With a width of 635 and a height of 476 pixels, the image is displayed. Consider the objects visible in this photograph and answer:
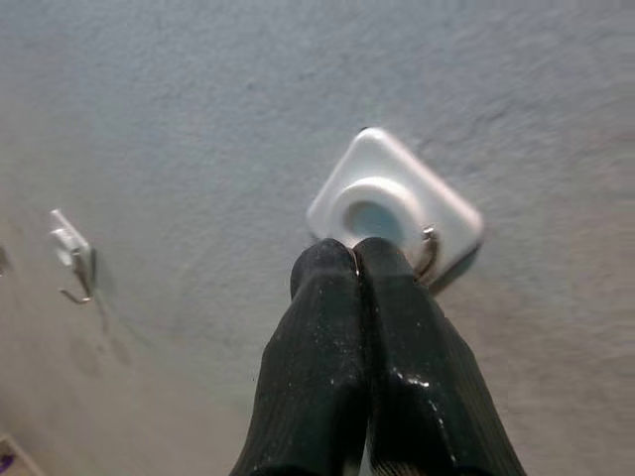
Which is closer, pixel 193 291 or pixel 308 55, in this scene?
pixel 308 55

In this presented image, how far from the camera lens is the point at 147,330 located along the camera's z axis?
0.867 ft

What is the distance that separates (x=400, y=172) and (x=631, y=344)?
6.6 cm

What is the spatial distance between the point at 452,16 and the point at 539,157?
3.6cm

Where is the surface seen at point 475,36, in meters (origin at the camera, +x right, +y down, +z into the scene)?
(0.034, -0.043, 0.086)

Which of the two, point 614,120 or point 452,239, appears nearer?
point 614,120

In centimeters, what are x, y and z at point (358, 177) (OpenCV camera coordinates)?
(1.2, -1.6, 11.4)

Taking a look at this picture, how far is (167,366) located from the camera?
0.886 feet

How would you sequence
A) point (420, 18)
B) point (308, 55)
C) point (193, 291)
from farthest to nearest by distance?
point (193, 291), point (308, 55), point (420, 18)

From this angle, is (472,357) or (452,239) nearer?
(472,357)

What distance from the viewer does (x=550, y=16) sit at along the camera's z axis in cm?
7.7

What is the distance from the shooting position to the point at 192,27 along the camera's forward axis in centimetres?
13.2

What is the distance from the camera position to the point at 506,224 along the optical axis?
97 mm

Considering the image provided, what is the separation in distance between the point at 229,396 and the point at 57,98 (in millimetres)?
184

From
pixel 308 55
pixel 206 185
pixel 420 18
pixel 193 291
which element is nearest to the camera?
pixel 420 18

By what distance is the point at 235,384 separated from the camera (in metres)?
0.218

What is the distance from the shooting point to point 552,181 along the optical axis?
88 mm

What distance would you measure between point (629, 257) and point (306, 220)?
0.288ft

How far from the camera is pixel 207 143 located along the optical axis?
15.1 centimetres

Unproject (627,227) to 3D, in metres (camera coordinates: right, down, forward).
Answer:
(0.064, -0.001, 0.082)

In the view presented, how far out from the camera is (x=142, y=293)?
0.245 meters

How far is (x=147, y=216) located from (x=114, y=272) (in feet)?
0.257

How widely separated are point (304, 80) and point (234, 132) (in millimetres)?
36
